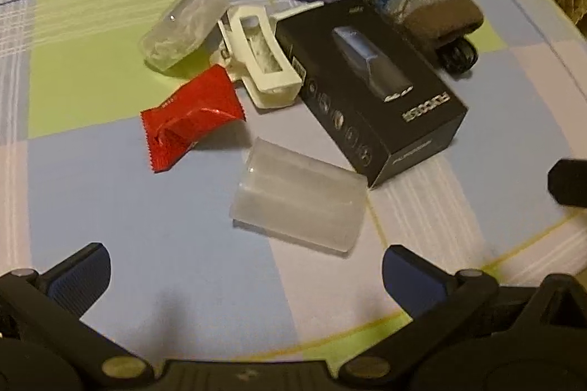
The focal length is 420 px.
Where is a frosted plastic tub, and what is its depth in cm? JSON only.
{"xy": [300, 203], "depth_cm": 23.4}
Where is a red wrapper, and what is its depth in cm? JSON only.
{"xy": [188, 119], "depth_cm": 25.1}
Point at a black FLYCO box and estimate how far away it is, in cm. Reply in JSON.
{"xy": [370, 96], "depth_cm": 25.0}
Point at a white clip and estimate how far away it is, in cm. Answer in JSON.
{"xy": [258, 60], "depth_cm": 28.7}
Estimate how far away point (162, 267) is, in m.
0.234
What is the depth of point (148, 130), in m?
0.271
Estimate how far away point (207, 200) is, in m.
0.257
